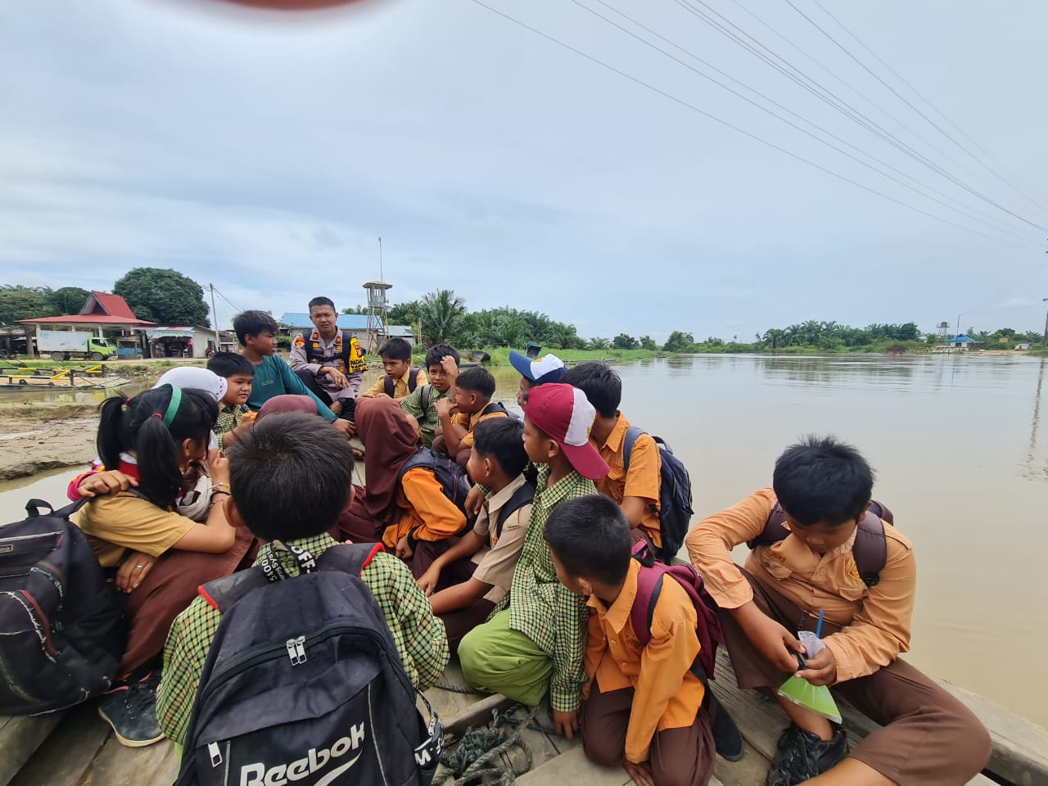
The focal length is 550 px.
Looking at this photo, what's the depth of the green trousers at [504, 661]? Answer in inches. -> 46.7
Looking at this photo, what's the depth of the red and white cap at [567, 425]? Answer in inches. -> 48.9
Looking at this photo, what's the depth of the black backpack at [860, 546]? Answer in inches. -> 44.5
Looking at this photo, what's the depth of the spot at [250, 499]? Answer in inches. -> 30.4
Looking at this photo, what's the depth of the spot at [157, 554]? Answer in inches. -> 44.3
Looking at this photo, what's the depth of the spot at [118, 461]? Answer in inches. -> 45.4
